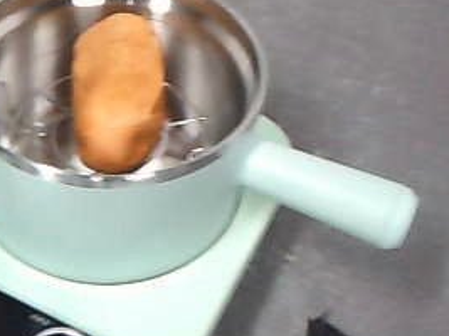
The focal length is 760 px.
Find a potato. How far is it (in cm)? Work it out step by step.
Location: (118, 89)
Edges: (70, 95), (164, 91)
Span in the image = sqrt((164 - 70)^2 + (95 - 91)^2) = 94 px
True span ≈ 4.8 cm
Depth = focal length * true span / span in the image = 760 * 4.8 / 94 = 38.8 cm
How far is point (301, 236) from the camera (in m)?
0.487
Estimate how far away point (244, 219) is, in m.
0.424
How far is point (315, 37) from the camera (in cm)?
62.2
